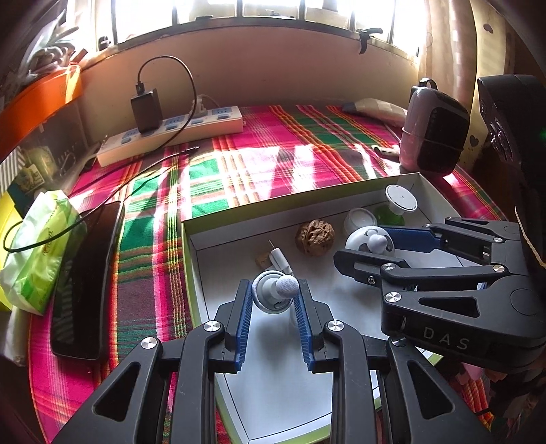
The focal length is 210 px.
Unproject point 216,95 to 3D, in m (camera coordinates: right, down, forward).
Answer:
(-0.123, -0.298, 0.376)

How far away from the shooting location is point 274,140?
0.282m

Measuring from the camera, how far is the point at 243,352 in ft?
0.249

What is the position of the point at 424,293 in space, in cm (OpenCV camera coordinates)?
(6.0, 2.4, 6.5)

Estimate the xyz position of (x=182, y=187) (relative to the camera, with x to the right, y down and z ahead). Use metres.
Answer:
(-0.098, -0.048, 0.209)

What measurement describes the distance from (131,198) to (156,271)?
0.113 meters

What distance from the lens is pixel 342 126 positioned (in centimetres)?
34.3

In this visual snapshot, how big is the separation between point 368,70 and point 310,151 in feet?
1.319

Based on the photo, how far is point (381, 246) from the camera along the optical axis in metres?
0.135

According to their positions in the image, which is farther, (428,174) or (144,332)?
(428,174)

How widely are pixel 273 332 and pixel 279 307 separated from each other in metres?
0.024

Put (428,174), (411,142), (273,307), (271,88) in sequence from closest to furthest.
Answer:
(273,307) < (411,142) < (428,174) < (271,88)

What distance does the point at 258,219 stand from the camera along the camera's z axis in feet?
0.510

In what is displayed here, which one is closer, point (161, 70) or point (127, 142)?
point (127, 142)

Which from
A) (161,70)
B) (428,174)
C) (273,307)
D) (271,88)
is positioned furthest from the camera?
(271,88)

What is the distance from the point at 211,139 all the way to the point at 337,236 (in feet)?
0.754

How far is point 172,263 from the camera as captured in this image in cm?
15.0

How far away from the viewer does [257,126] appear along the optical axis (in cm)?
31.6

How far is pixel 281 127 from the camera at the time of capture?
12.50 inches

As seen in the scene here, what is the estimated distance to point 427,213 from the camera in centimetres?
18.7

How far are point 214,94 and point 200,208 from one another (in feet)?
1.109

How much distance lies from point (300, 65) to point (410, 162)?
33.9 cm

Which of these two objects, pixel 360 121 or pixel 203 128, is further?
pixel 360 121
